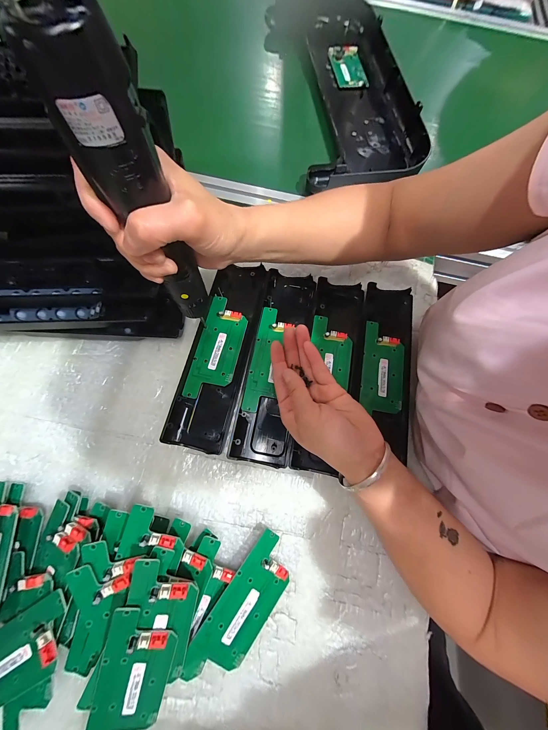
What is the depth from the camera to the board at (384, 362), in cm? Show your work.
Edges: (377, 323), (369, 414)
Physical size parallel to the image plane ≈ 11.7 cm
Size in pixels = sqrt((377 - 369)^2 + (414 - 323)^2) = 91 px
Focal length ≈ 250 px
Depth = focal length * physical size / size in pixels = 250 * 11.7 / 91 = 32.1 cm
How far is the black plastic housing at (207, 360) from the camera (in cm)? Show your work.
Edges: (243, 267), (190, 448)
Physical size parallel to the image plane ≈ 24.1 cm
Size in pixels = sqrt((243 - 190)^2 + (448 - 267)^2) = 189 px
Depth = focal length * physical size / size in pixels = 250 * 24.1 / 189 = 31.9 cm
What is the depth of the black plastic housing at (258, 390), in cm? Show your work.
Edges: (295, 278), (258, 463)
Physical size parallel to the image plane ≈ 24.0 cm
Size in pixels = sqrt((295 - 258)^2 + (463 - 278)^2) = 189 px
Depth = focal length * physical size / size in pixels = 250 * 24.0 / 189 = 31.7 cm
